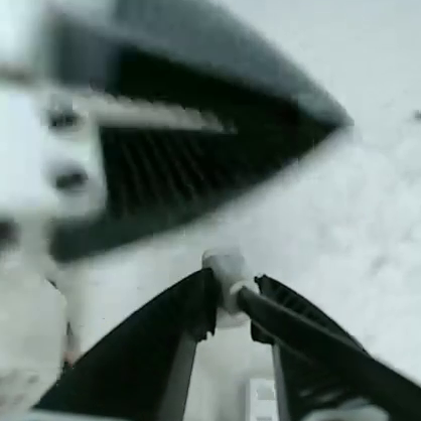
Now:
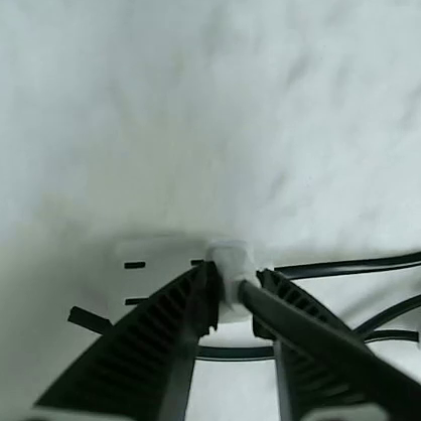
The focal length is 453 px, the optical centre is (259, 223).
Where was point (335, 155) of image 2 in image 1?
[410, 319]
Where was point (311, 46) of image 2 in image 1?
[386, 242]
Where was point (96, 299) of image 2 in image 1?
out of view
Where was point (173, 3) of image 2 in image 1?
[292, 215]
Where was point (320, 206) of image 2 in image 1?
[401, 358]
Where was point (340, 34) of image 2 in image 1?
[407, 235]
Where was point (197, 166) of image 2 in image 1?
hidden
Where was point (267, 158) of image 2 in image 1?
[358, 319]
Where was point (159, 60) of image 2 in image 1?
[282, 251]
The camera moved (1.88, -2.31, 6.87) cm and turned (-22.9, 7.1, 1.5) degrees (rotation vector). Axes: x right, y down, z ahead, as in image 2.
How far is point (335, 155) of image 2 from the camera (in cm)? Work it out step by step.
Match in image 1: (410, 319)
Lens distortion: small
With the camera's turn undone = (410, 319) rotated by (22.9, -7.1, -1.5) degrees = (349, 132)
Parallax in y = 132 - 155 = -23 px
Pixels from centre = 132 - 223 = -91 px
Depth = (focal length × move down - pixels from centre × move ahead) / parallax = (453 × (-2.31) - (-91) × 6.87) / (-23) = (-1046.43 - (-625.17)) / (-23) = -421.26 / (-23) = 18.3 cm
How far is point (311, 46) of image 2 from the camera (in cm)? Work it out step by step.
Match in image 1: (386, 242)
Lens distortion: small
With the camera's turn undone = (386, 242) rotated by (22.9, -7.1, -1.5) degrees = (331, 53)
Parallax in x = 331 - 311 = 20 px
Pixels from centre = 331 - 259 = 72 px
Depth = (focal length × move right - pixels from centre × move ahead) / parallax = (453 × 1.88 - 72 × 6.87) / 20 = (851.64 - 494.64) / 20 = 357 / 20 = 17.9 cm
